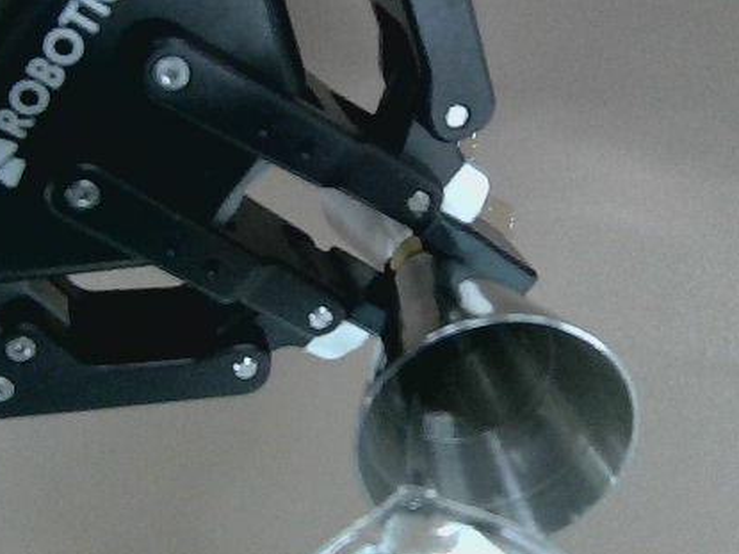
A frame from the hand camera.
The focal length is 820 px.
Estimate depth: the point at 146,426. Give it in mm. -> Its depth is about 353 mm.
What's the 3D distance the point at 43,474 to the point at 563,171 in mm? -> I'd say 256 mm.
need distance the point at 182,234 to the point at 146,426
Give it in mm. -> I'd say 234 mm.
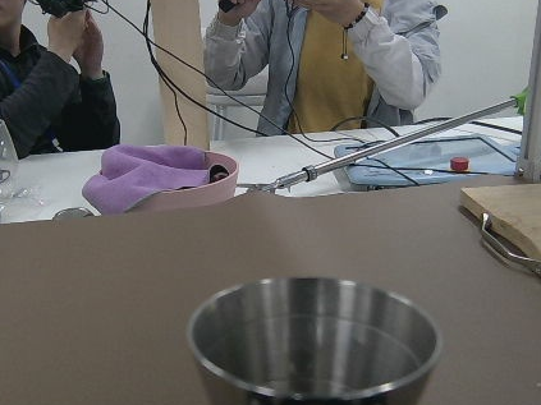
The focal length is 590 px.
Estimate depth: the point at 82,243. Give it in mm. -> Its depth is about 583 mm.
What's the 3D distance the point at 435,229 to the point at 179,9 in mm? -> I'd say 777 mm.
need distance the point at 111,231 to the point at 408,136
Give it in mm. -> I'd say 664 mm.
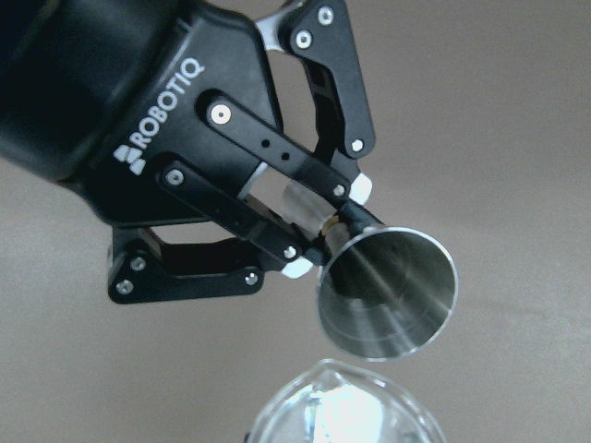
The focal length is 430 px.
Estimate depth: the point at 265,399. Give it in mm. -> Its depth is about 347 mm.
What's the 3D distance the point at 142,64 to the point at 265,399 in mm? -> I'd say 302 mm.
need distance the point at 565,72 to the point at 220,283
Give it in mm. -> I'd say 277 mm.
